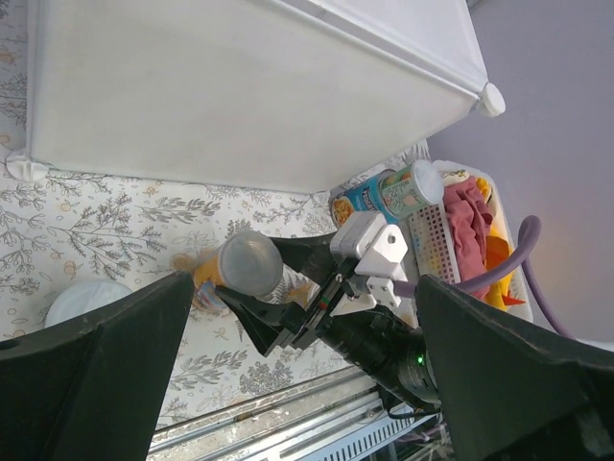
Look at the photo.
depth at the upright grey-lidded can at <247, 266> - 0.35 m.
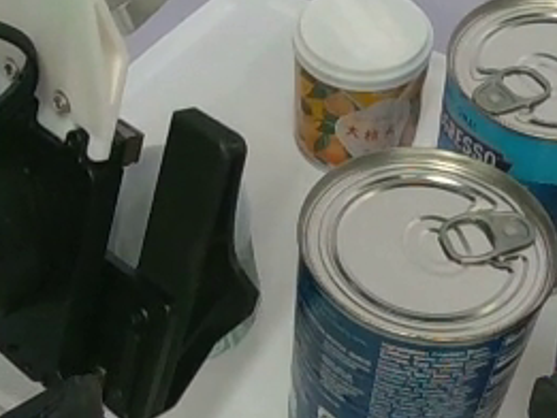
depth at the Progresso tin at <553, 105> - 0.32 m.
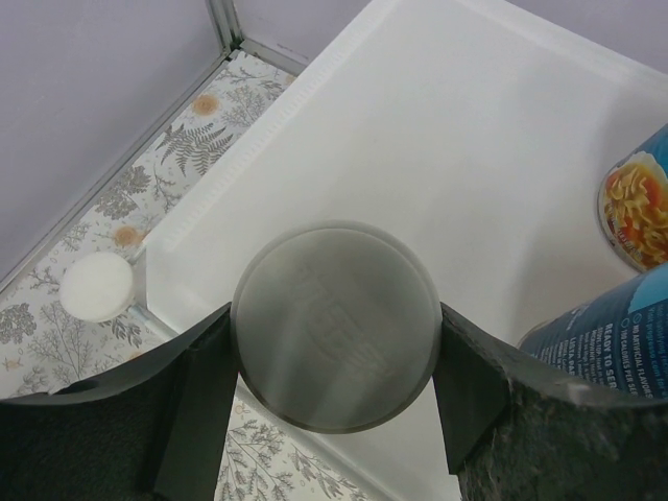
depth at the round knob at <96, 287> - 0.20 m.
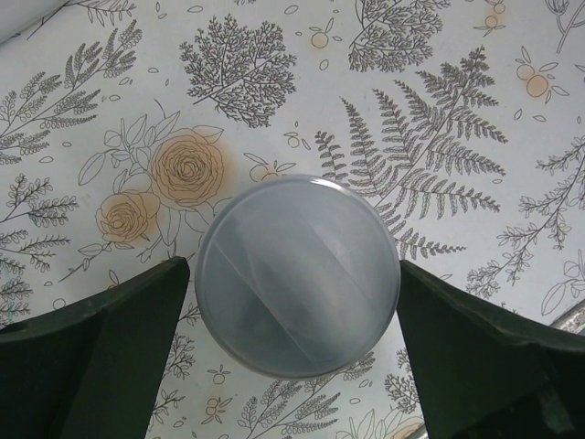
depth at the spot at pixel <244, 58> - 0.19 m.
